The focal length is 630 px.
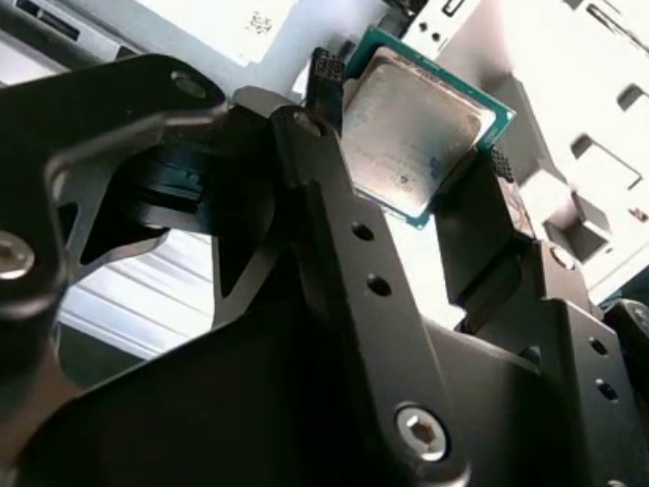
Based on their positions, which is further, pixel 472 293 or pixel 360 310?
pixel 472 293

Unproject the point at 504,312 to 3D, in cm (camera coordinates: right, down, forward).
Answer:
(3.6, 1.4, 12.4)

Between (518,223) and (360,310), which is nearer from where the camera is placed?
(360,310)

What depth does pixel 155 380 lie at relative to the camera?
0.069 meters

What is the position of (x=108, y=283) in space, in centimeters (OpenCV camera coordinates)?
(-20.4, 3.9, 60.3)

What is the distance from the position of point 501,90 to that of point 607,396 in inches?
14.90

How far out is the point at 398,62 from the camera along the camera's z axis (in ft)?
0.442

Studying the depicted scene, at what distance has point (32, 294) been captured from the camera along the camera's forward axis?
6.5 cm

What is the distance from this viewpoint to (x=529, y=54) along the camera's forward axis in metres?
0.433

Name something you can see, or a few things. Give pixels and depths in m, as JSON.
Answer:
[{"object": "cpu", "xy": [409, 144], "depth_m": 0.146}]

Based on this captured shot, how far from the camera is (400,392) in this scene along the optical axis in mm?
71

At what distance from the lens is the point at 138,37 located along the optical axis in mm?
291

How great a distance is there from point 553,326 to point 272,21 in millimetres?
220

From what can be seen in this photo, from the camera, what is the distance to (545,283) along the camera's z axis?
114 millimetres

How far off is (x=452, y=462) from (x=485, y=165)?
0.092m

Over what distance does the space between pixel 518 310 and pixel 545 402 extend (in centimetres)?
2.8

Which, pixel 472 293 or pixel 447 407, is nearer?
pixel 447 407

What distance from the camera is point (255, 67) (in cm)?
29.5
